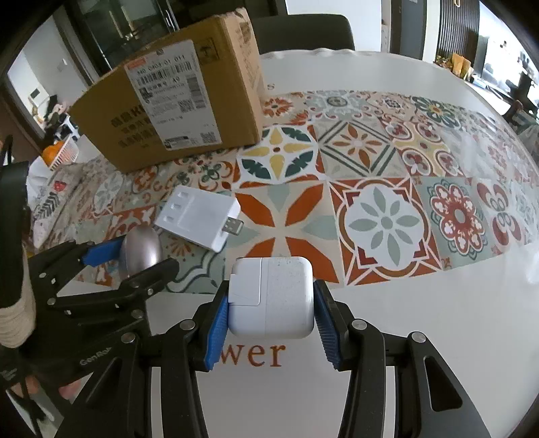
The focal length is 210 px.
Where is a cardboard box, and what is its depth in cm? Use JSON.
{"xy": [175, 100], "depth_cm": 15.9}
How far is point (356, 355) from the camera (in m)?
0.063
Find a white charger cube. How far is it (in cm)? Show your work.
Position in the image: (271, 296)
Edge pixels: (227, 299), (313, 298)
Apparent size = √((313 − 227)² + (299 − 298)²) = 86 px
Physical size ≈ 4.4 cm
Distance from the camera = focal length × physical size / apparent size = 210 × 4.4 / 86 = 10.7 cm
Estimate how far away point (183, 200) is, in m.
0.184
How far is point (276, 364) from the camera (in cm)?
12.7
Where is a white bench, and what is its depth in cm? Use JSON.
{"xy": [420, 319], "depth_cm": 11.9}
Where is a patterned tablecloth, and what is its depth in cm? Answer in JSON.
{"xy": [380, 219], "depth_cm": 16.0}
